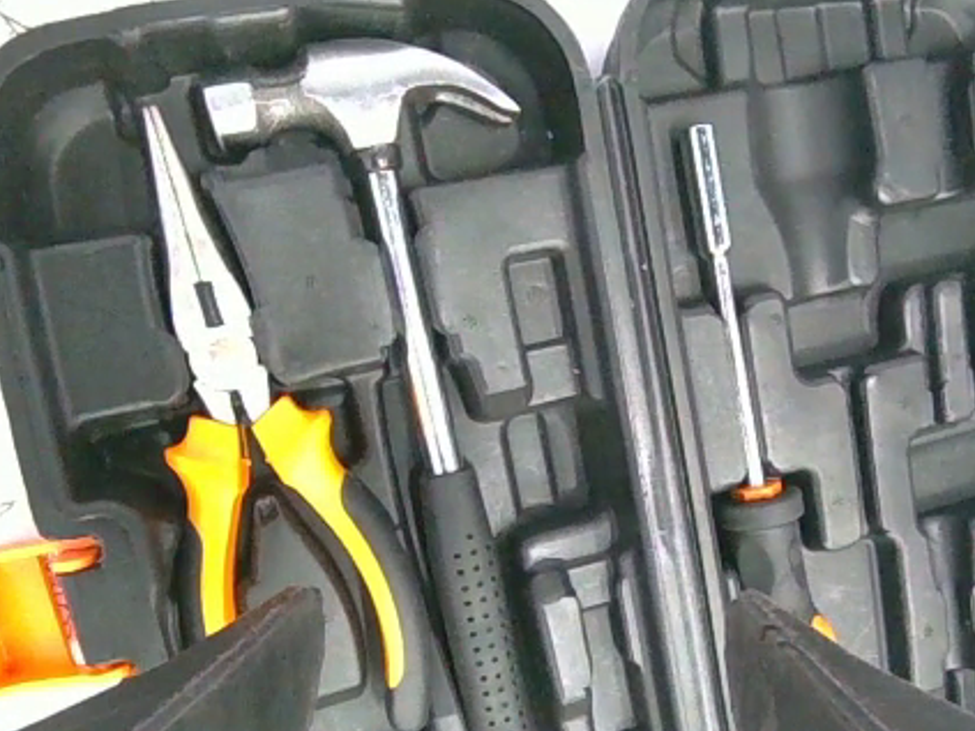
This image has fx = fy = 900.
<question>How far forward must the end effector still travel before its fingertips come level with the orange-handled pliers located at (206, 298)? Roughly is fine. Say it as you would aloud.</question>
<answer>nine centimetres</answer>
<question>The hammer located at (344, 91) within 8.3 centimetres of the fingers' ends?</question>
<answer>no</answer>
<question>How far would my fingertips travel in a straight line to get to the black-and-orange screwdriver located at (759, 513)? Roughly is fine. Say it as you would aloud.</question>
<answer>twelve centimetres</answer>
